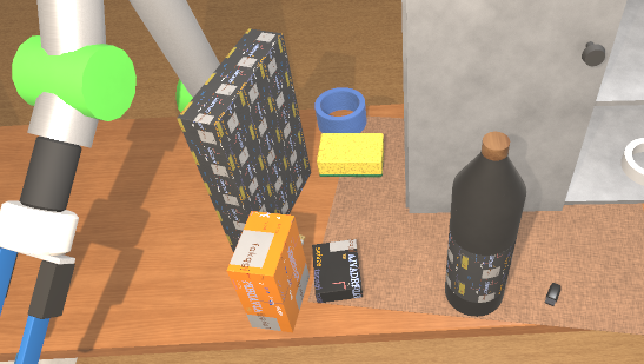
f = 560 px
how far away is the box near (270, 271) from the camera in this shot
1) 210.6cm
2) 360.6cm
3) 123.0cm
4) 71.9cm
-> 4)
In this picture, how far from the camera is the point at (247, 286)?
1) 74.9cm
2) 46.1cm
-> 1)
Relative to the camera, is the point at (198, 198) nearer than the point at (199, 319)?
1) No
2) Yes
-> 1)
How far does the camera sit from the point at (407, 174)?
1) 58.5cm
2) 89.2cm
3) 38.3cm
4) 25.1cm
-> 2)
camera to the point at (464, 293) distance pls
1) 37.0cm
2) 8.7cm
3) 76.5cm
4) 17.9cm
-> 3)
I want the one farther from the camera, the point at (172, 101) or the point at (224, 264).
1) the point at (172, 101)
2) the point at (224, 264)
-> 1)
